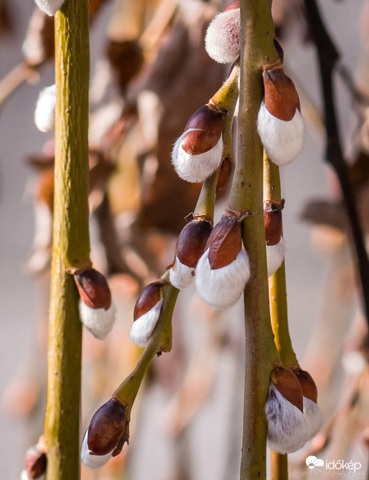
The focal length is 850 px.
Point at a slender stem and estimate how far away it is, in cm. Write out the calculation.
Position in the image: (278, 279)
Edge pixels: (265, 156), (286, 366)
Span in pixels = √((286 − 265)² + (366 − 156)²) = 211 px
True span ≈ 3.6 cm
Depth = focal length × true span / span in pixels = 850 × 3.6 / 211 = 14.5 cm
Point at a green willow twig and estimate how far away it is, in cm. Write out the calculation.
Position in the image: (171, 293)
Edge pixels: (127, 417), (238, 68)
Span in pixels = √((238 − 127)² + (417 − 68)²) = 366 px
True span ≈ 5.6 cm
Depth = focal length × true span / span in pixels = 850 × 5.6 / 366 = 13.0 cm
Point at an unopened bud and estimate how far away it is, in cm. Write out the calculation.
Position in the image: (280, 118)
Edge pixels: (276, 69), (284, 164)
Span in pixels = √((284 − 276)² + (164 − 69)²) = 95 px
True span ≈ 1.3 cm
Depth = focal length × true span / span in pixels = 850 × 1.3 / 95 = 11.6 cm
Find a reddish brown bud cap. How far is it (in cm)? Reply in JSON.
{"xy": [107, 427], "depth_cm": 12.6}
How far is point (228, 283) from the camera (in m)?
0.117
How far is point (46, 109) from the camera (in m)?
0.160
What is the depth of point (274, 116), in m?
0.115
